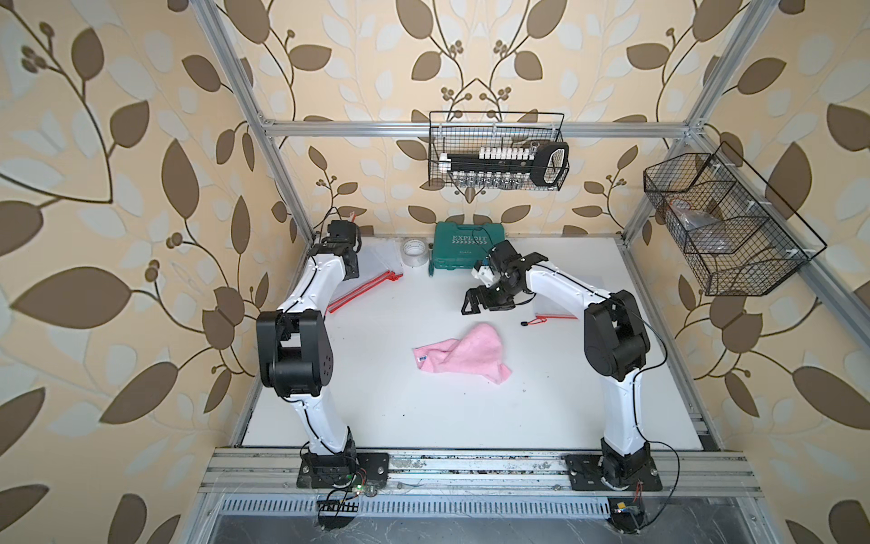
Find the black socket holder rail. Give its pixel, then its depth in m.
(490, 167), 0.860 m
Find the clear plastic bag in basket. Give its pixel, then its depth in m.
(707, 233), 0.713 m
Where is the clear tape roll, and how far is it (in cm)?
(414, 252), 116.8 cm
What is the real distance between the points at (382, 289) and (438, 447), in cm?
50.0
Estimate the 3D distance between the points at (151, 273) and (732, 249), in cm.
120.4
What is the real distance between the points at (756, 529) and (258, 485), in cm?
106.0
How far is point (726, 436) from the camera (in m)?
0.832
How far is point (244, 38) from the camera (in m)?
0.786
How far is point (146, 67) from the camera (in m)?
0.609
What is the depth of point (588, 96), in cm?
87.8
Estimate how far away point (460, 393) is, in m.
0.874
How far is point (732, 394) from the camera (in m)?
0.818
